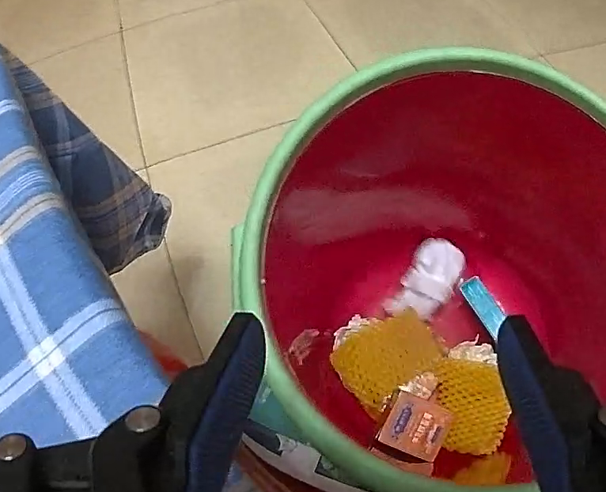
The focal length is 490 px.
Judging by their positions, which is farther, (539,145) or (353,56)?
(353,56)

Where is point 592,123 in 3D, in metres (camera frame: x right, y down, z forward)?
(0.171, -0.071, 0.246)

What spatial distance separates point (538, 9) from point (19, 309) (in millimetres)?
1503

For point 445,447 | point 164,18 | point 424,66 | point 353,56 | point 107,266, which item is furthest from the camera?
point 164,18

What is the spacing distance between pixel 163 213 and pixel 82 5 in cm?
105.5

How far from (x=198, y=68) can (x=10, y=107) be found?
88.5 centimetres

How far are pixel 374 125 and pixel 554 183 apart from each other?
0.445ft

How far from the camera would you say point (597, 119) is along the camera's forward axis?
0.24 meters

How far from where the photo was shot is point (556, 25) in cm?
117.2

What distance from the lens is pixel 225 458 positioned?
0.09 metres

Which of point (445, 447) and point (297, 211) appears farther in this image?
point (445, 447)

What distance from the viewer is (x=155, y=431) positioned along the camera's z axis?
0.08 meters

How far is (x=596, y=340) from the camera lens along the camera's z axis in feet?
0.97

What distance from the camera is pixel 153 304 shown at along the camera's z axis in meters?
0.78

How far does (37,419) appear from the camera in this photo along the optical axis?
157 mm

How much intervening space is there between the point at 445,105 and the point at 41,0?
1.51m

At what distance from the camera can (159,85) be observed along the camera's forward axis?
1.03 m

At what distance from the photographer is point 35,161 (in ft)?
0.72

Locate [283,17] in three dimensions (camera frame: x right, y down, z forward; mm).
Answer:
(-65, -583, 1157)

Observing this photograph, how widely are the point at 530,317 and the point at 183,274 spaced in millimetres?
570

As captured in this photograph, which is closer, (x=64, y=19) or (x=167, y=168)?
(x=167, y=168)

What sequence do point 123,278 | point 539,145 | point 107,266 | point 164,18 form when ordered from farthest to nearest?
point 164,18
point 123,278
point 107,266
point 539,145

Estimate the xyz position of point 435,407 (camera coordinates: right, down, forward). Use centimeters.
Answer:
(9.8, 12.7, 35.3)
